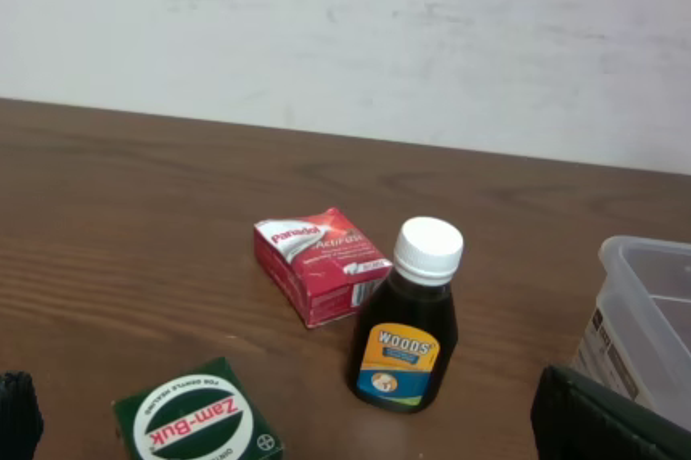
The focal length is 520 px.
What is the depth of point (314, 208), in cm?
47.3
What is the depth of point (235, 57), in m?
0.58
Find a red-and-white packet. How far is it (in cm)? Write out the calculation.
Pixel: (318, 256)
Edges: (279, 287), (357, 230)
Span in the image = sqrt((357 - 279)^2 + (287 - 230)^2) = 97 px
True span: about 7.1 cm
Depth = focal length * true span / span in the image = 520 * 7.1 / 97 = 38.1 cm
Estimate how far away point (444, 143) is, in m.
0.60
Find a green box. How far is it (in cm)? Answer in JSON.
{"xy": [203, 444], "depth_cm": 23.7}
